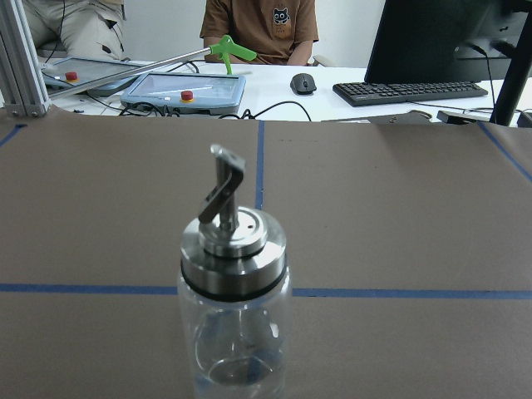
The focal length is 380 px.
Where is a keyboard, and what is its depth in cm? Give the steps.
Pixel: (408, 91)
Edges: (337, 94), (486, 93)
Apparent size = sqrt((486 - 337)**2 + (94 - 93)**2) = 149 px
Physical size ~ 45.6 cm
Distance from the camera = focal length * physical size / apparent size = 380 * 45.6 / 149 = 116.3 cm
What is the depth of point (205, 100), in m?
0.942
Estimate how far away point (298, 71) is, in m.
1.275
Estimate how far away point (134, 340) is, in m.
0.324
